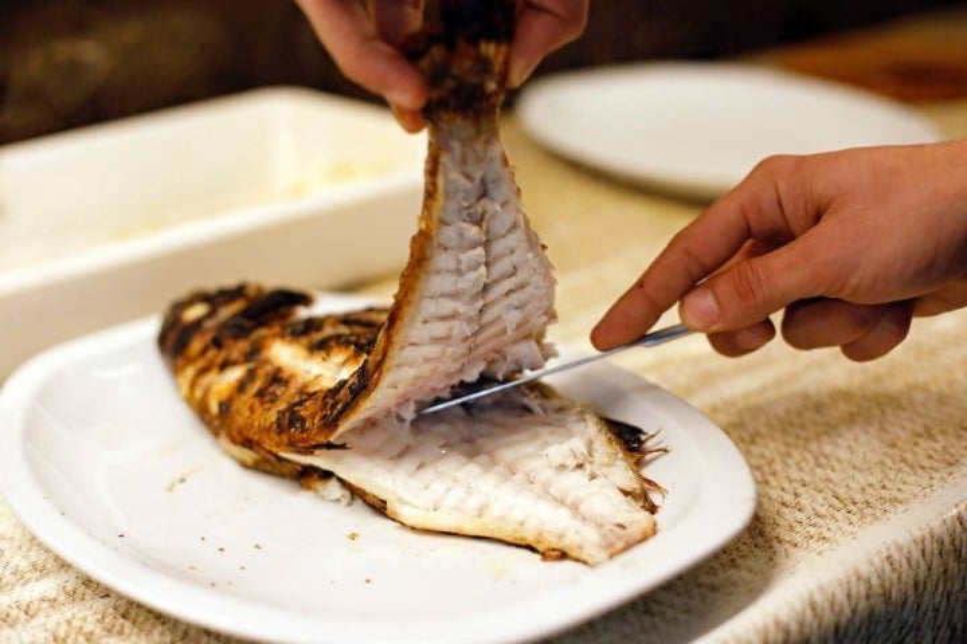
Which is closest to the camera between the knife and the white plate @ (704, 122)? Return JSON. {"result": "knife"}
